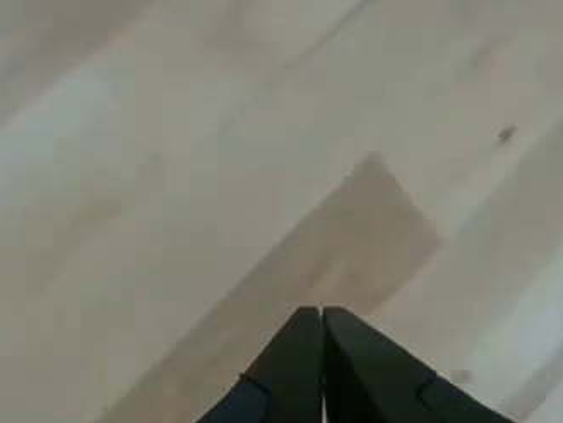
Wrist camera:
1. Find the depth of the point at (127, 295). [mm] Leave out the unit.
181
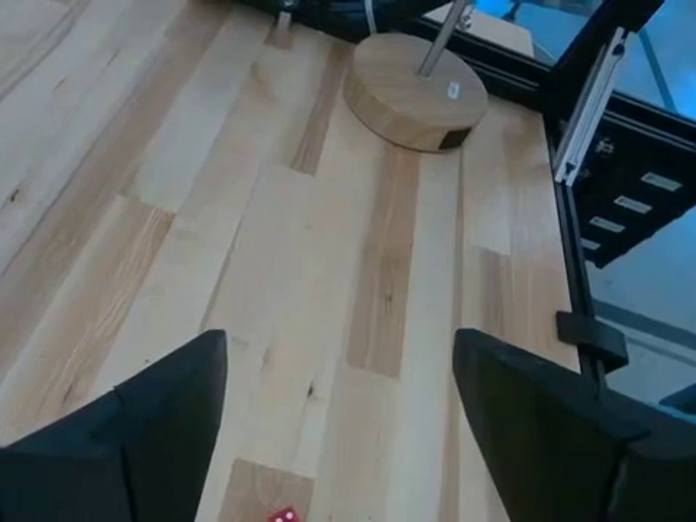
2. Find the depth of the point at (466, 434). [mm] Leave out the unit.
305
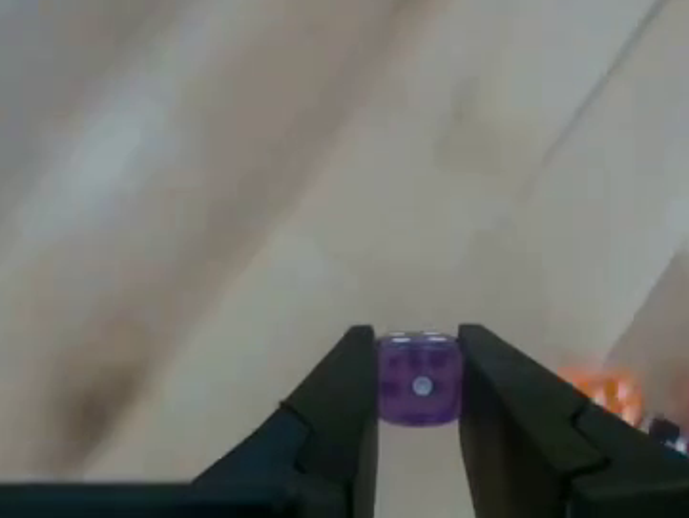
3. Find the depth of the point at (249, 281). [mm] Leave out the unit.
146
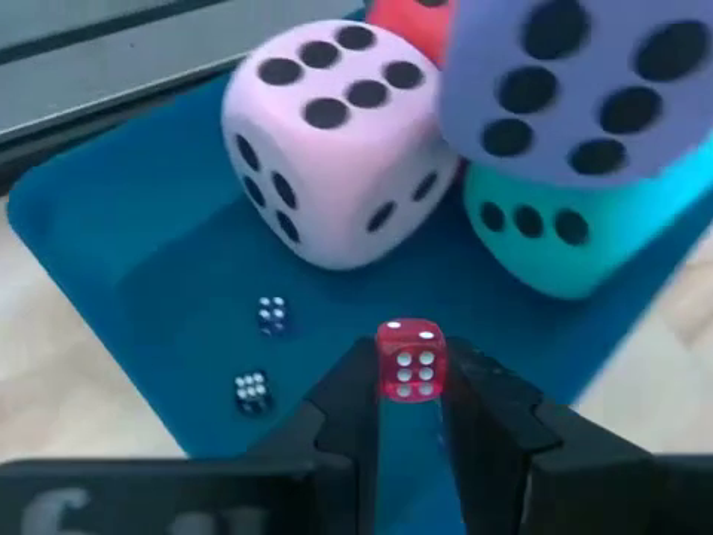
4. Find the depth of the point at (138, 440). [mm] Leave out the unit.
193
